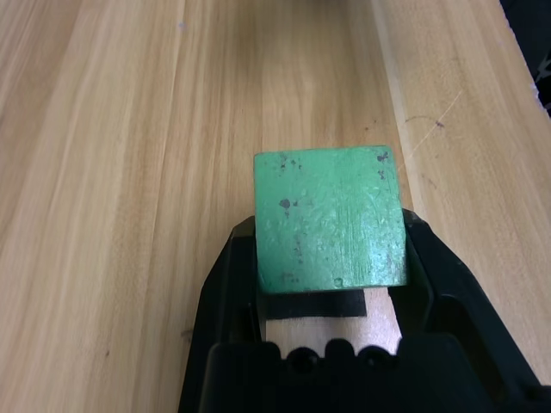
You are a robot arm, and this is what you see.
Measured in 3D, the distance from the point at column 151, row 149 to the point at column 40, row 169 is 64 millimetres.
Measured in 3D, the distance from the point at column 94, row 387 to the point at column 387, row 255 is 138 millimetres.
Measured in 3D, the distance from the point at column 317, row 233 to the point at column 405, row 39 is 202 millimetres.
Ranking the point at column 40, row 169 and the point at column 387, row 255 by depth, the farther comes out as the point at column 40, row 169.
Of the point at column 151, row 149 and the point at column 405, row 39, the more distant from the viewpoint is the point at column 405, row 39.
